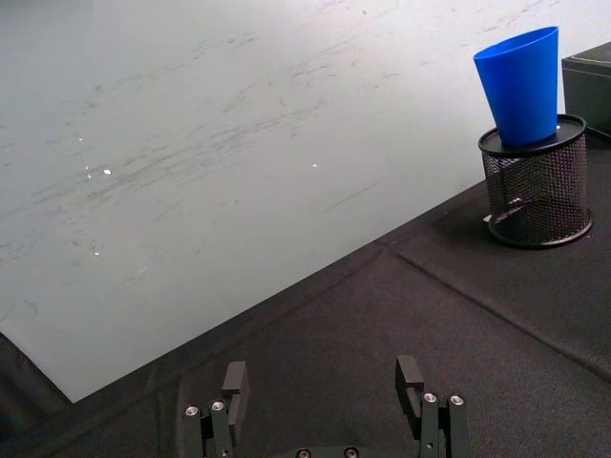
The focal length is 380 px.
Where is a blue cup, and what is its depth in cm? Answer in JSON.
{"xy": [519, 84], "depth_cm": 29.8}
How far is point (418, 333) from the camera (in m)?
0.306
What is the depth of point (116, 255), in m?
0.625
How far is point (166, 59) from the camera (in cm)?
56.5
